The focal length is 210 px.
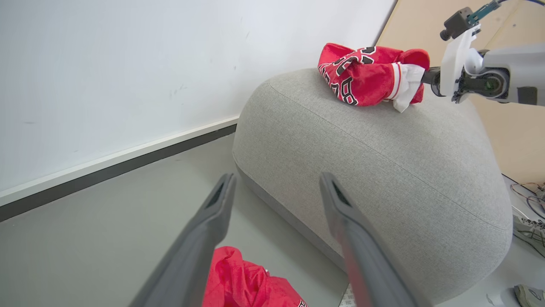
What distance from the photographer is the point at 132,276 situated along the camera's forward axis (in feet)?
1.279

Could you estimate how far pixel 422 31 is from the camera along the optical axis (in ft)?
3.899

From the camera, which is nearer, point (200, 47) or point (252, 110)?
point (252, 110)

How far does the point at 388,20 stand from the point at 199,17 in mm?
1356

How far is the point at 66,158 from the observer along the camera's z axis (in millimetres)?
423

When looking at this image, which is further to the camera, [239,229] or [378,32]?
[378,32]

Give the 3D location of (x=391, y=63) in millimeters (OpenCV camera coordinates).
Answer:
(202, -169, 346)

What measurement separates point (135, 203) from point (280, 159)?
0.377 m

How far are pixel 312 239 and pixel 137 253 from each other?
38.2 cm

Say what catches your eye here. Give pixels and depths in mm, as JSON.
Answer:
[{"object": "red cloth", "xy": [242, 281], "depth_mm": 288}, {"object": "grey seat", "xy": [383, 149], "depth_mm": 349}]

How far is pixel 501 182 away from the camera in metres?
0.355

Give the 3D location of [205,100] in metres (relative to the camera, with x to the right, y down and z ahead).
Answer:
(-0.208, -0.190, 0.630)

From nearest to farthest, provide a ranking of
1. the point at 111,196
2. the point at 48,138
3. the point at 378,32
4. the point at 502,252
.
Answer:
the point at 502,252
the point at 48,138
the point at 111,196
the point at 378,32

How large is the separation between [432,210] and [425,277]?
0.120 metres

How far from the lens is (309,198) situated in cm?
42.2

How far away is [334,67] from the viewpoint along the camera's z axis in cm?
39.0

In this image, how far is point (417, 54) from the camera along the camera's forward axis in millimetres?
350

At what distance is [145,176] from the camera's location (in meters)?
0.568
